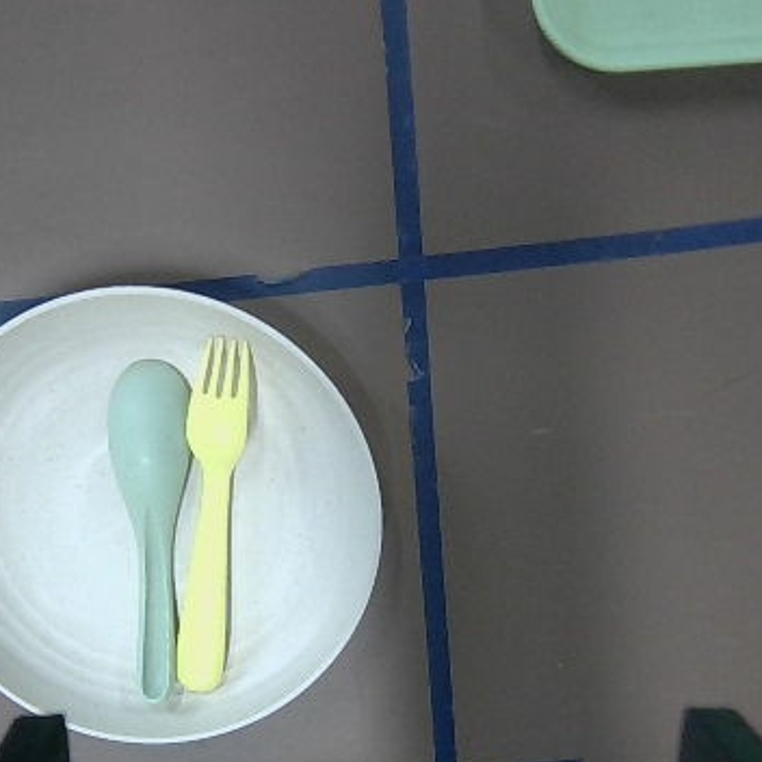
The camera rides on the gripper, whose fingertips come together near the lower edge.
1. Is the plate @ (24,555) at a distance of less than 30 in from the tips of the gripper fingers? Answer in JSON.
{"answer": true}
